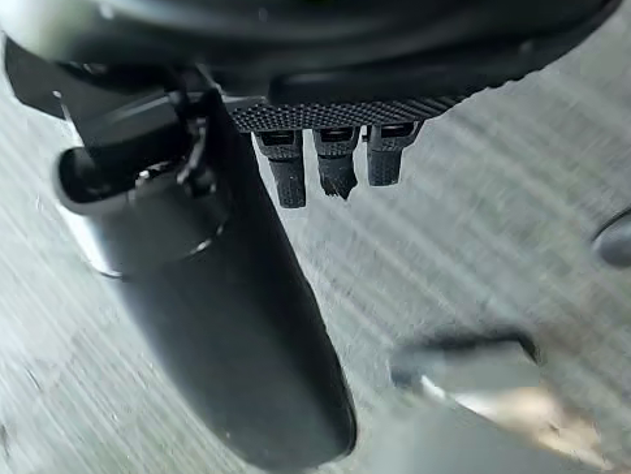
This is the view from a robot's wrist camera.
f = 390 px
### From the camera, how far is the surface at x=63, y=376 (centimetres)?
90 centimetres

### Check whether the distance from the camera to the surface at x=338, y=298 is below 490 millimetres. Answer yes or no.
no

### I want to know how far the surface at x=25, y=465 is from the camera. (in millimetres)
995 millimetres

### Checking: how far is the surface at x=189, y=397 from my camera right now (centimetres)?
8 centimetres

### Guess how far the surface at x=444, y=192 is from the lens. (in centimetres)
56 centimetres

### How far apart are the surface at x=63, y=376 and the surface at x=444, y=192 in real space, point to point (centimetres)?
94 centimetres

